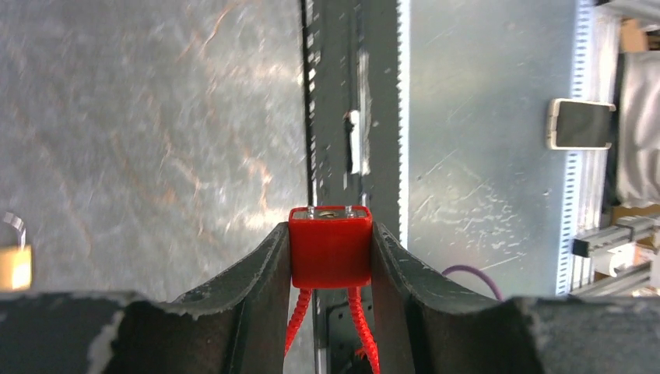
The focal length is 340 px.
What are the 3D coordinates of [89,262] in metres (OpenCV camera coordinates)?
(-0.210, 0.064, 0.284)

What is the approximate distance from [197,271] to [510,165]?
0.452 m

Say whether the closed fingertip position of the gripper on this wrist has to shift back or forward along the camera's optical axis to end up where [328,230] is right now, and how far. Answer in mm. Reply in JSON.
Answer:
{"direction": "back", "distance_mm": 19}

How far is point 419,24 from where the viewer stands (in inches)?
15.82

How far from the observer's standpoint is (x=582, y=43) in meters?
0.549

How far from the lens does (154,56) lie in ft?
0.942

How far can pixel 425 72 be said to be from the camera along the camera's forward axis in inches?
16.28

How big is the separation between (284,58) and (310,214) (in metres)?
0.249

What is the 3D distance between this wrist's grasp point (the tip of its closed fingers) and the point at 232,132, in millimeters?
212

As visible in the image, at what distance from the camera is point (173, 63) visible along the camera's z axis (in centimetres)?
29.4

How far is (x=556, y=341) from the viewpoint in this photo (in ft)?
0.101

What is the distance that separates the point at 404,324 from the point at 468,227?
0.447 m

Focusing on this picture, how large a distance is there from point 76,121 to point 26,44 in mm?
62

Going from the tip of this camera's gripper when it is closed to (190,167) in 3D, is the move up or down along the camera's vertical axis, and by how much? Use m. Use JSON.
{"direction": "up", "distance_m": 0.037}

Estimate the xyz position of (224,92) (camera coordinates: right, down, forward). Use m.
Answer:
(-0.104, -0.090, 0.316)

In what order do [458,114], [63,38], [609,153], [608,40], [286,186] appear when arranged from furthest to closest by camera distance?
1. [609,153]
2. [608,40]
3. [458,114]
4. [286,186]
5. [63,38]

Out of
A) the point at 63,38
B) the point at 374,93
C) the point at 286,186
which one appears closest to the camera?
the point at 63,38

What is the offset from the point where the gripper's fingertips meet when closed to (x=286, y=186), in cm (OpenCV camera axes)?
(-5.0, -2.0, 20.5)

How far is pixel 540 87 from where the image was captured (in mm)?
514

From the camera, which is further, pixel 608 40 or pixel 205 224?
pixel 608 40

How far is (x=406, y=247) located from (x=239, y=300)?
38.5cm

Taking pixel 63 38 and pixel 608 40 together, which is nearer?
pixel 63 38

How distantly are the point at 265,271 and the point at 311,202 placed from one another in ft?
0.914

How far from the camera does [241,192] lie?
1.096 ft

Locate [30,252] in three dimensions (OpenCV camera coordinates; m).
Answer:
(-0.242, 0.051, 0.265)

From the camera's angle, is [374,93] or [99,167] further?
[374,93]

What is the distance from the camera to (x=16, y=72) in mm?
249
